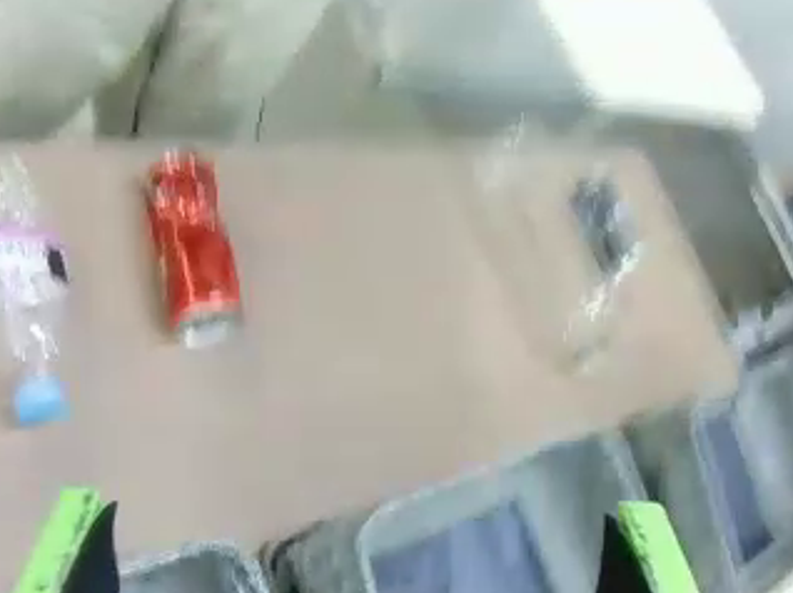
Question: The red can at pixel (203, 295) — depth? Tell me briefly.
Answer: The red can at pixel (203, 295) appears at a camera distance of 60.6 cm.

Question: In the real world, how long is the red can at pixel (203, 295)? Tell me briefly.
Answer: Taking its longest dimension, the red can at pixel (203, 295) measures about 14.0 cm.

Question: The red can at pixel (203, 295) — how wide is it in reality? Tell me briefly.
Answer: Edge to edge, the red can at pixel (203, 295) spans 5.0 cm.

